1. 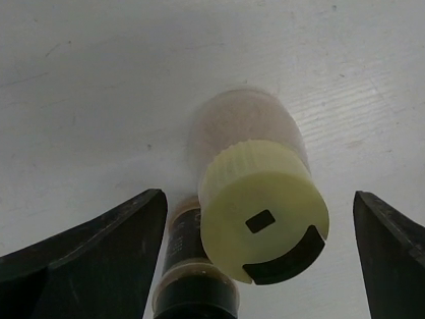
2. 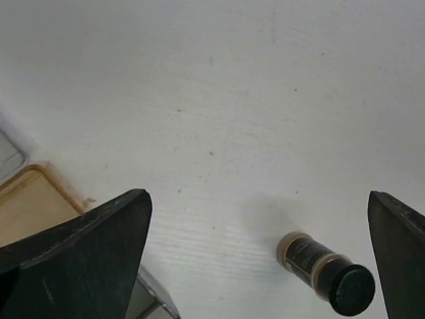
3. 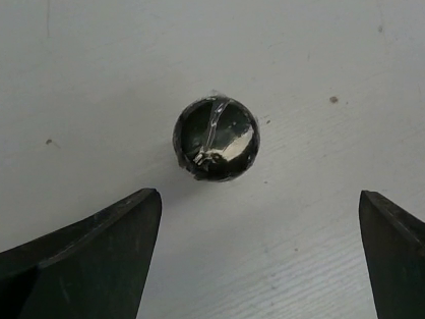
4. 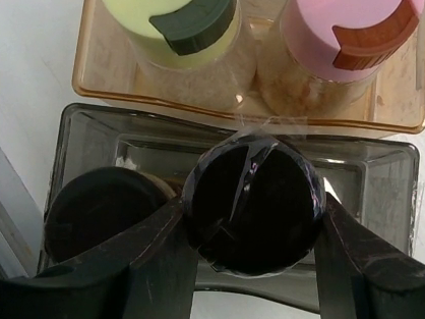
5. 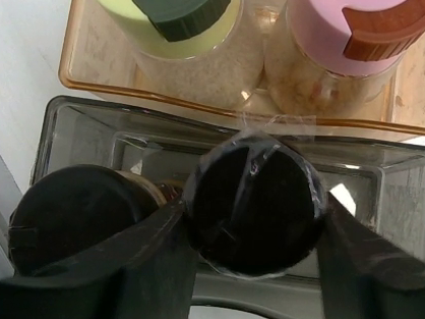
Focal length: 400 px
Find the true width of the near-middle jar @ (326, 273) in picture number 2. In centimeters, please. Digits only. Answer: 3.5
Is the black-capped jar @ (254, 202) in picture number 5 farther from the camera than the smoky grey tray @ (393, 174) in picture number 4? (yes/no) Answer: No.
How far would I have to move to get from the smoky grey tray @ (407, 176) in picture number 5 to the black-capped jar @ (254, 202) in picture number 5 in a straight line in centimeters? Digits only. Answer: 9.8
